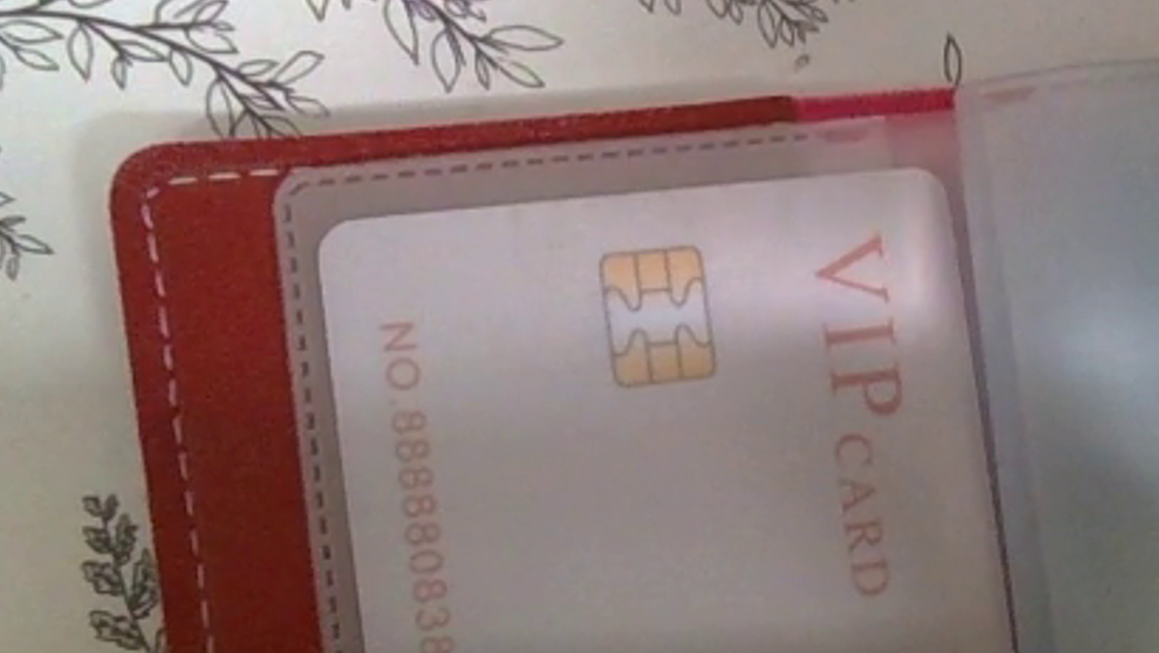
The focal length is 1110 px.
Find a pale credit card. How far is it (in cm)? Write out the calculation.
Position in the image: (626, 549)
Opposite edges: (323, 652), (1000, 577)
Apparent span = sqrt((1000 - 323)^2 + (652 - 577)^2) = 681 px
Actual span: about 5.7 cm
Depth = focal length * actual span / apparent span = 1110 * 5.7 / 681 = 9.3 cm
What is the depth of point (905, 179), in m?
0.10
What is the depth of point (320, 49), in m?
0.10
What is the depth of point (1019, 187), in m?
0.10
